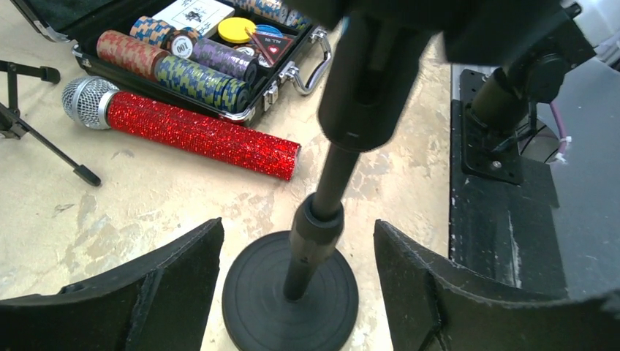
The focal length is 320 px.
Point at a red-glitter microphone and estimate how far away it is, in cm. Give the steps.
Position in the image: (101, 107)
Opposite edges: (63, 92), (294, 169)
Apparent size = √((294 - 63)² + (169 - 92)²) = 243 px
Real size ≈ 22.2 cm
Depth = focal length × real size / apparent size = 320 × 22.2 / 243 = 29.2 cm
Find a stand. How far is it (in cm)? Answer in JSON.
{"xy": [48, 74], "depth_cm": 33.1}
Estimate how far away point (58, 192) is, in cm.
27.7
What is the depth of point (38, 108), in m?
0.323
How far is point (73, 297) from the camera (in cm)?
6.6
